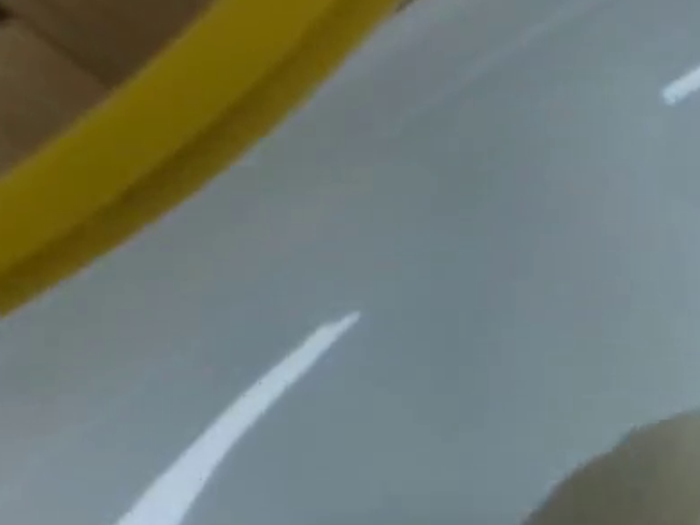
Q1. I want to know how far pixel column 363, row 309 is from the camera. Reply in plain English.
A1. 15.8 centimetres or so.

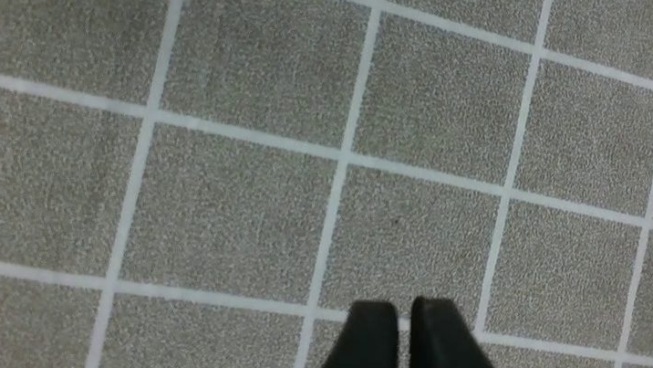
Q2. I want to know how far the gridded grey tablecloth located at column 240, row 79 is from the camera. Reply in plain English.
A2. 19.8 centimetres or so.

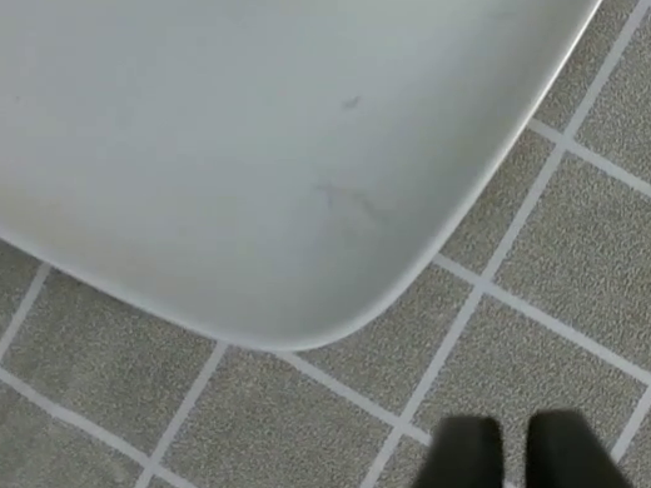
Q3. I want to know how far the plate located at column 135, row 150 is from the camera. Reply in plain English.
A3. 29.0 centimetres or so.

